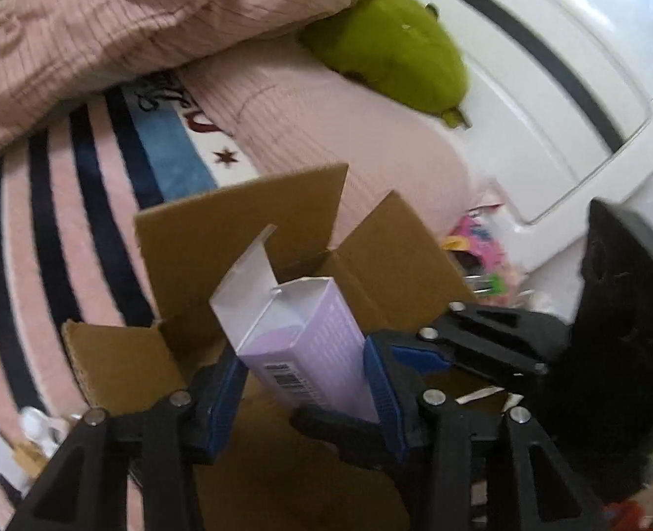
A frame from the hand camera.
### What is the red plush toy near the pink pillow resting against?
The plush toy is green, not red.

### Is the point at column 357, row 61 at less than 100 cm from the camera?
yes

### Estimate the distance from the camera to the point at column 423, row 59. Report lengths in centimeters.
approx. 40.5 cm

### The point at column 530, row 226 vs the point at column 285, row 133, which is nearer the lens?
the point at column 285, row 133

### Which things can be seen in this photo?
There is an open cardboard box, a small purple and white carton, a green plush toy, pink and striped bedding, and black and blue gripper jaws.

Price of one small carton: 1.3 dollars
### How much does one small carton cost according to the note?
One small carton costs 1.3 dollars.

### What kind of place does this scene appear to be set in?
It appears to be set on a bed with pink and striped bedding, beside a white headboard or frame.

### Is it the case that the open brown cardboard box at column 229, row 234 is closer to the camera than the lime-green plush toy at column 397, row 52?
yes

